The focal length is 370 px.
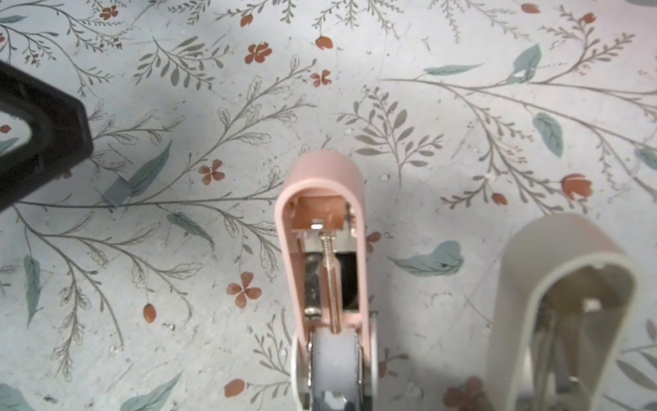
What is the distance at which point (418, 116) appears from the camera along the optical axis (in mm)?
186

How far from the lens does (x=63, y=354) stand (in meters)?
0.148

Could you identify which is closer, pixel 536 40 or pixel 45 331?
pixel 45 331

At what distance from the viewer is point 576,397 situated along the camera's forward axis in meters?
0.096

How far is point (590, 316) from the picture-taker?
0.278 ft

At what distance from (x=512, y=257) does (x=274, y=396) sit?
95mm

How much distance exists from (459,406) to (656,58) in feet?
0.580

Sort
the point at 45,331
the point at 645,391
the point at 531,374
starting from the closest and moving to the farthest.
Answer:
the point at 531,374
the point at 645,391
the point at 45,331

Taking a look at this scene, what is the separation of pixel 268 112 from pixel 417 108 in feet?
0.251

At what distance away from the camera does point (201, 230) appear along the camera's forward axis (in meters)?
0.170

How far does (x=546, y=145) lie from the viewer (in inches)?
6.70

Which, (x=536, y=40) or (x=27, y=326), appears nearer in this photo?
(x=27, y=326)

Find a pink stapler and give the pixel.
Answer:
(323, 227)

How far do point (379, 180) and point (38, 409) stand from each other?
0.548 feet

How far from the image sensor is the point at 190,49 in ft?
0.761

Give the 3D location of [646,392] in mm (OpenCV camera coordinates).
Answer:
(101, 56, 122)

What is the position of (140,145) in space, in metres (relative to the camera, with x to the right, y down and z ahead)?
(-0.103, -0.030, 0.200)

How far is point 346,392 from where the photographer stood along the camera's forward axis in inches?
4.42
